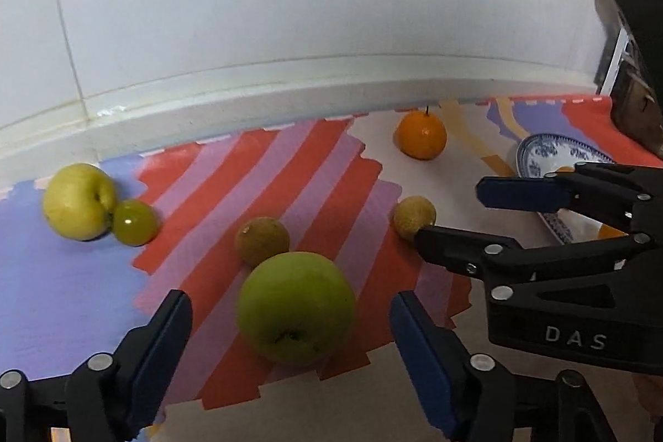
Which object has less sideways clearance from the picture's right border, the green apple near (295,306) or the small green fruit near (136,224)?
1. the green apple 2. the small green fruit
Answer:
1.
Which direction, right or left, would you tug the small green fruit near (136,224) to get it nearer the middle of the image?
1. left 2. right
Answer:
2.
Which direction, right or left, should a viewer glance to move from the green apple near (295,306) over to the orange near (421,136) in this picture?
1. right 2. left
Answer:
1.
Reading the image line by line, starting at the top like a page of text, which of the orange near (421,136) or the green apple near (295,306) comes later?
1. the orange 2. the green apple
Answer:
2.
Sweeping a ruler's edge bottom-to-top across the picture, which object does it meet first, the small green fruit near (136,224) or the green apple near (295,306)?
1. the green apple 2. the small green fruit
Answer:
1.
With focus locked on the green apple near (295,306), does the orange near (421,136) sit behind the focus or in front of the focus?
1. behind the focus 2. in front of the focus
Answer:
1.
